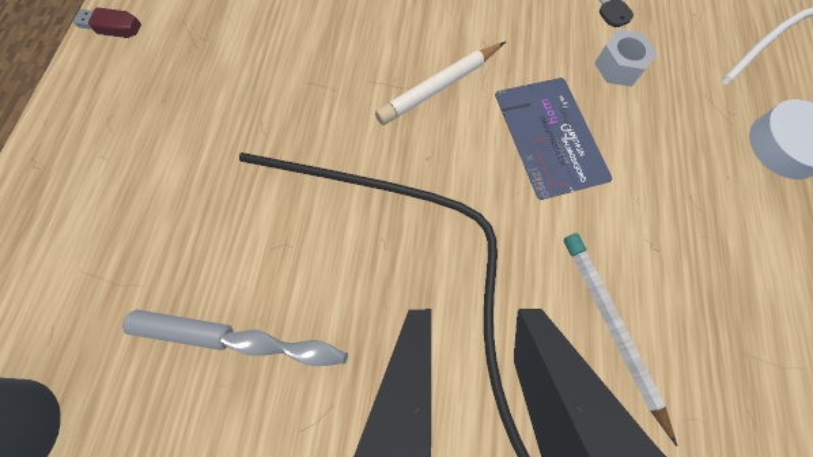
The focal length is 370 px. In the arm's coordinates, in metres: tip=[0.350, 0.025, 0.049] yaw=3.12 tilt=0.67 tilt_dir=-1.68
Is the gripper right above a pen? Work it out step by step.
Pen: at (434, 85)
Going straight down, the gripper lands at: (440, 348)
Gap right in the picture ≈ -0.004 m
Gap up in the picture ≈ 0.168 m
Picture right, in the arm's axes = (cos(yaw), sin(yaw)) = (cos(3.12), sin(3.12)) = (-1.000, 0.022)
Picture up, in the arm's axes = (-sin(yaw), cos(yaw)) = (-0.022, -1.000)
Move = gap right × picture right + gap up × picture up = -0.004 × (-1.000, 0.022) + 0.168 × (-0.022, -1.000) = (0.000, -0.168) m
Goal = tip + move = (0.350, 0.025) + (0.000, -0.168) = (0.350, -0.143) m
Length of the move = √(0.000² + (-0.168)²) = 0.168 m
Lined up (within 0.02 m)? 0.168 ≥ 0.02, so no
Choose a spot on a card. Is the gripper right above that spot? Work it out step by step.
Card: at (552, 138)
Going straight down, the gripper lands at: (440, 348)
Gap right in the picture ≈ 0.077 m
Gap up in the picture ≈ 0.137 m
Picture right, in the arm's axes = (cos(yaw), sin(yaw)) = (cos(3.12), sin(3.12)) = (-1.000, 0.022)
Picture up, in the arm's axes = (-sin(yaw), cos(yaw)) = (-0.022, -1.000)
Move = gap right × picture right + gap up × picture up = 0.077 × (-1.000, 0.022) + 0.137 × (-0.022, -1.000) = (-0.080, -0.135) m
Goal = tip + move = (0.350, 0.025) + (-0.080, -0.135) = (0.270, -0.110) m
Length of the move = √((-0.080)² + (-0.135)²) = 0.157 m
Lined up (within 0.02 m)? 0.157 ≥ 0.02, so no
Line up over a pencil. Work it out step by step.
Pencil: at (619, 333)
Going straight down, the gripper lands at: (440, 348)
Gap right in the picture ≈ 0.098 m
Gap up in the picture ≈ 0.006 m
Picture right, in the arm's axes = (cos(yaw), sin(yaw)) = (cos(3.12), sin(3.12)) = (-1.000, 0.022)
Picture up, in the arm's axes = (-sin(yaw), cos(yaw)) = (-0.022, -1.000)
Move = gap right × picture right + gap up × picture up = 0.098 × (-1.000, 0.022) + 0.006 × (-0.022, -1.000) = (-0.098, -0.004) m
Goal = tip + move = (0.350, 0.025) + (-0.098, -0.004) = (0.252, 0.021) m
Length of the move = √((-0.098)² + (-0.004)²) = 0.098 m
Lined up already (within 0.02 m)? 0.098 ≥ 0.02, so no
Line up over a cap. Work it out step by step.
Cap: at (798, 139)
Going straight down, the gripper lands at: (440, 348)
Gap right in the picture ≈ 0.237 m
Gap up in the picture ≈ 0.130 m
Picture right, in the arm's axes = (cos(yaw), sin(yaw)) = (cos(3.12), sin(3.12)) = (-1.000, 0.022)
Picture up, in the arm's axes = (-sin(yaw), cos(yaw)) = (-0.022, -1.000)
Move = gap right × picture right + gap up × picture up = 0.237 × (-1.000, 0.022) + 0.130 × (-0.022, -1.000) = (-0.240, -0.125) m
Goal = tip + move = (0.350, 0.025) + (-0.240, -0.125) = (0.110, -0.100) m
Length of the move = √((-0.240)² + (-0.125)²) = 0.271 m
Lined up already (within 0.02 m)? 0.271 ≥ 0.02, so no
